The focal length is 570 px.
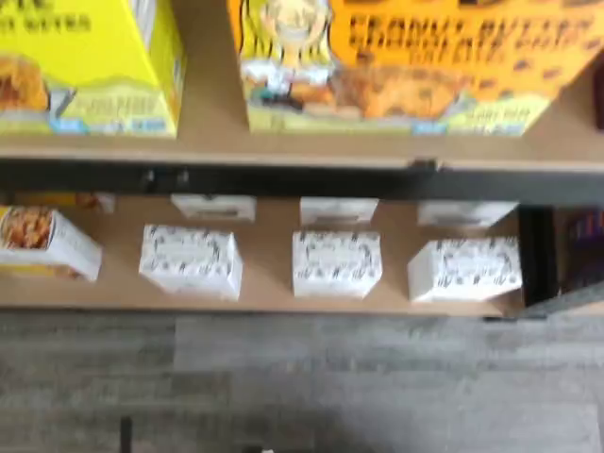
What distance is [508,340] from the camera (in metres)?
1.03

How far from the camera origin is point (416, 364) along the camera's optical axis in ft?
3.33

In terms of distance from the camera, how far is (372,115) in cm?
29.4

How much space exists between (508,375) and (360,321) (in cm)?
27.4

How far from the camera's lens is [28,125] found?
0.31 metres

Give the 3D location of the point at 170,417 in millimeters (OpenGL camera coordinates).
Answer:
(-241, -311, -987)

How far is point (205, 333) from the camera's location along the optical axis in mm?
1027

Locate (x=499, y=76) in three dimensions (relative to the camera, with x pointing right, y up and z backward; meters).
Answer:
(0.085, 0.071, -0.255)

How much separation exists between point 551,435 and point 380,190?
816 mm

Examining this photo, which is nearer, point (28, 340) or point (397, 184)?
point (397, 184)

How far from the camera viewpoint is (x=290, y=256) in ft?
3.26

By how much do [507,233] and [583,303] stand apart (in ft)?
0.88

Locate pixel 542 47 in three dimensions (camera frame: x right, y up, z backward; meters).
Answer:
(0.095, 0.077, -0.234)

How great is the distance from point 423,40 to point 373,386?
851 millimetres

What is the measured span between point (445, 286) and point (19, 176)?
0.58 meters

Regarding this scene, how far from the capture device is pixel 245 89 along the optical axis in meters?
0.28

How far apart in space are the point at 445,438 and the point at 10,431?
74.5 centimetres

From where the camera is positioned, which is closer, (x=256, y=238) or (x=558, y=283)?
(x=558, y=283)

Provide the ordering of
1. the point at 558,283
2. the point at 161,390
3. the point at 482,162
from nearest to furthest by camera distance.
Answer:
the point at 482,162 < the point at 558,283 < the point at 161,390

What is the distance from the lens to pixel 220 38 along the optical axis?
1.113ft

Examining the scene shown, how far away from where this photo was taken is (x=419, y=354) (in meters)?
1.02

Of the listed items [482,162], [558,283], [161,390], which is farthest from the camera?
[161,390]
